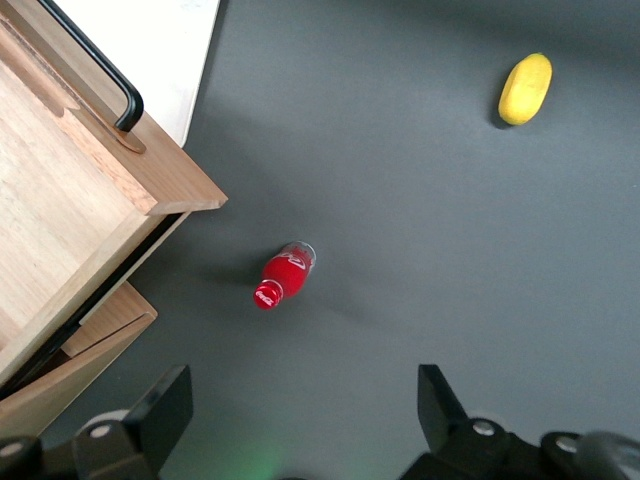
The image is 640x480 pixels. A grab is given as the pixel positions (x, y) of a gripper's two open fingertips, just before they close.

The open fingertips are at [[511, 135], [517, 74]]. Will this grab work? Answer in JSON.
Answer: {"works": false, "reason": "finger_hits_object"}

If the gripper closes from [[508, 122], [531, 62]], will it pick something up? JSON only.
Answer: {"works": false, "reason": "slips"}

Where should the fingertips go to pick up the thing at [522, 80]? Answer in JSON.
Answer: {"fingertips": [[503, 68], [536, 117]]}

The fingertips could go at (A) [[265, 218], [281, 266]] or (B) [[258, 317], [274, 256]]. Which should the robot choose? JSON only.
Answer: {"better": "B", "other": "misses"}

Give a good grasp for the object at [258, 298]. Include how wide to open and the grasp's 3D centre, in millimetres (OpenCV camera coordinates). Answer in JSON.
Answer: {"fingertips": [[255, 275], [290, 301]], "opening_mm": 50, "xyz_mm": [-58, 54, 432]}

